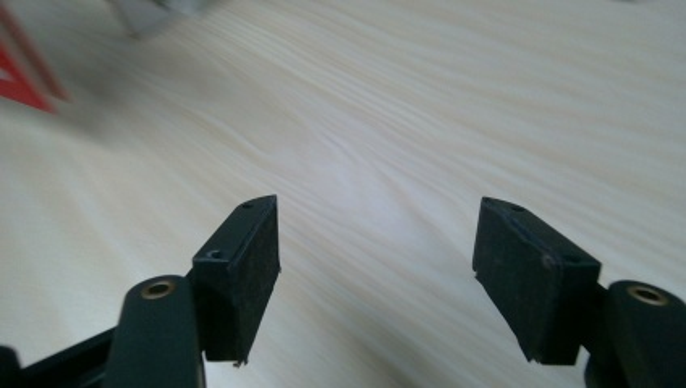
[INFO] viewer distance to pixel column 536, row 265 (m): 0.073
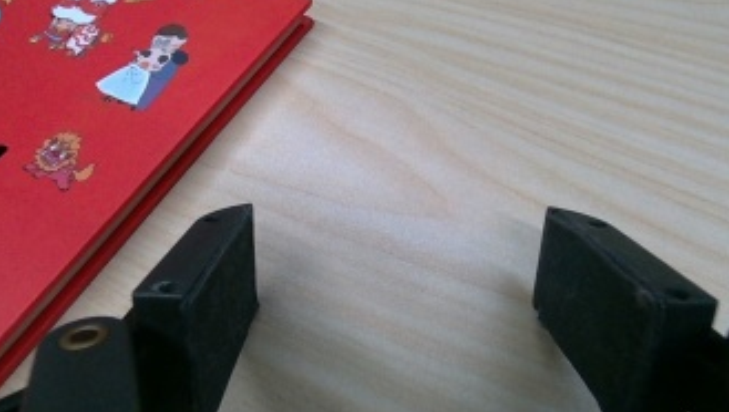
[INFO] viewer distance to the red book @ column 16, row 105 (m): 0.118
